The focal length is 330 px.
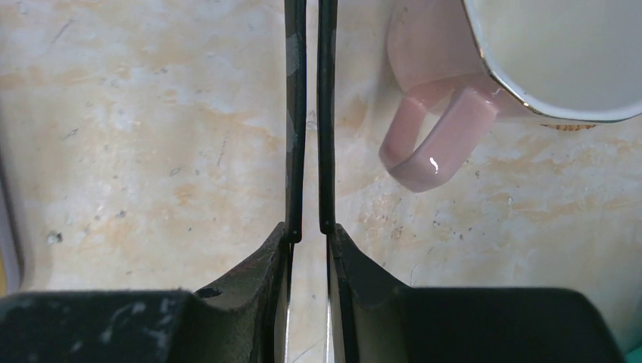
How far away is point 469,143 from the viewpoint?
9.4 centimetres

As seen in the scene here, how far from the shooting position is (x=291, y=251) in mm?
106

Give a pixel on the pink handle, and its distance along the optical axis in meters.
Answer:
(435, 147), 0.094 meters

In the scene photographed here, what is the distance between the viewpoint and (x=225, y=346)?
0.030m

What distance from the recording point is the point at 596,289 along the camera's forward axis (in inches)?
9.05

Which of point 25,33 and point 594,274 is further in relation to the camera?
point 594,274

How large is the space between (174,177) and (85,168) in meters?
0.051

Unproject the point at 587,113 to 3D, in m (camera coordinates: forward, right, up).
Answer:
(0.092, 0.076, 0.020)

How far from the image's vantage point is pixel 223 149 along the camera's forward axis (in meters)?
0.195

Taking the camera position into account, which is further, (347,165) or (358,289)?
(347,165)

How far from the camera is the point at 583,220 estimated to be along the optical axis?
220 millimetres

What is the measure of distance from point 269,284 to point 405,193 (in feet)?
0.471

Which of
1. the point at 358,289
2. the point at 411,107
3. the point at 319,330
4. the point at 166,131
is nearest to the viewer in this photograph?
the point at 358,289

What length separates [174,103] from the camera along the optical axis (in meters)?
0.189

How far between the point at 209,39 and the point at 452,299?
0.193 m

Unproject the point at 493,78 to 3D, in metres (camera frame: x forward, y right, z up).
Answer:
(0.082, 0.043, 0.027)

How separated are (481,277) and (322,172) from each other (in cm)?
15.4

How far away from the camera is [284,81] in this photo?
7.52 inches
